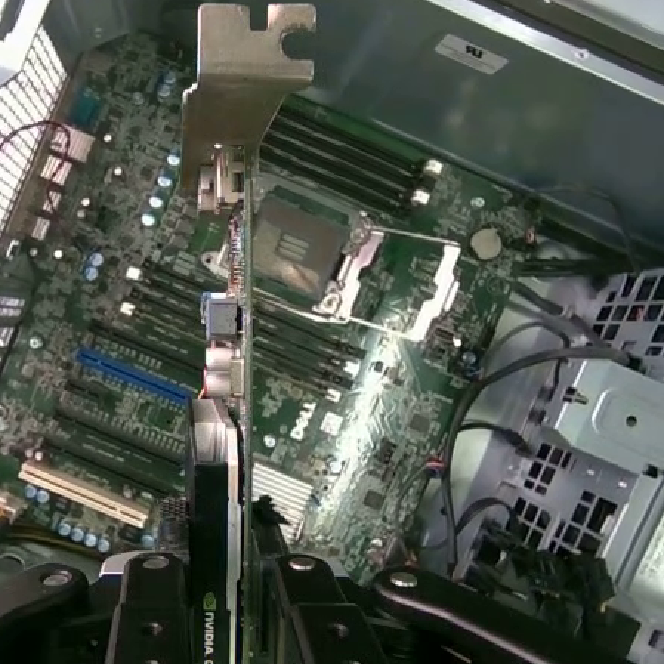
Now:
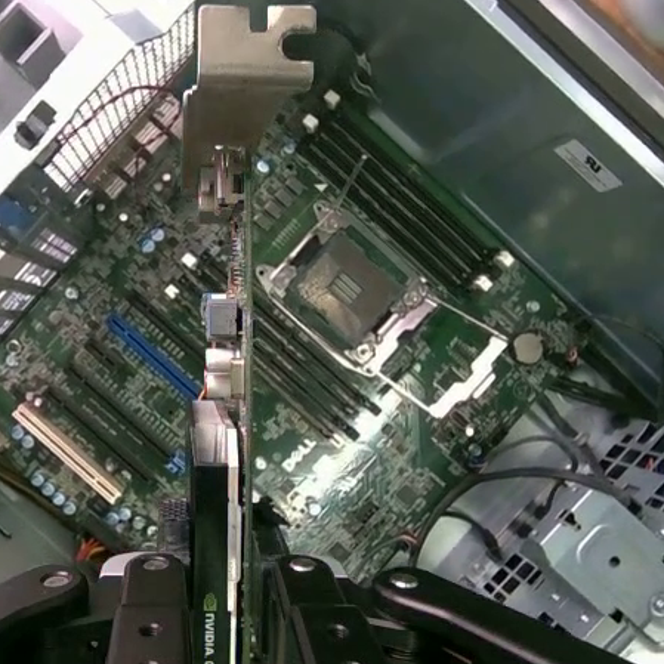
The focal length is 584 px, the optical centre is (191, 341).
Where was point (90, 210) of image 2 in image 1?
[26, 258]
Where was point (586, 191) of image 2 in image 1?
[481, 77]
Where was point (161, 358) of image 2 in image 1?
[141, 374]
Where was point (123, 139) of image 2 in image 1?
[31, 181]
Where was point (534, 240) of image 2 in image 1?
[456, 139]
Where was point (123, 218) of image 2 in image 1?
[58, 255]
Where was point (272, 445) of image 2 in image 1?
[275, 420]
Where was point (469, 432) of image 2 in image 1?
[457, 343]
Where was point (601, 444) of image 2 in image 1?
[589, 310]
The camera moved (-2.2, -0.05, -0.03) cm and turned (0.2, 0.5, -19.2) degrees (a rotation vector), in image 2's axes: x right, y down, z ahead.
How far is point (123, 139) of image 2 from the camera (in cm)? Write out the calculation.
In image 1: (31, 181)
Lens distortion: small
Without the rotation = (31, 181) rotated by (-0.2, -0.5, 19.2) degrees = (87, 138)
Shift in x = 87 − 123 = -36 px
Pixels from centre = 87 − 191 = -104 px
Depth = (focal length × move right − pixels from centre × move ahead) ÷ shift = (584 × (-2.2) − (-104) × (-0.03)) ÷ (-36) = (-1284.8 − 3.12) ÷ (-36) = -1287.92 ÷ (-36) = 35.8 cm
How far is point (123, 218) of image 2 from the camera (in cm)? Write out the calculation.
In image 1: (58, 255)
Lens distortion: small
Without the rotation = (58, 255) rotated by (-0.2, -0.5, 19.2) degrees = (88, 217)
Shift in x = 88 − 123 = -35 px
Pixels from centre = 88 − 191 = -103 px
Depth = (focal length × move right − pixels from centre × move ahead) ÷ shift = (584 × (-2.2) − (-103) × (-0.03)) ÷ (-35) = (-1284.8 − 3.09) ÷ (-35) = -1287.89 ÷ (-35) = 36.8 cm
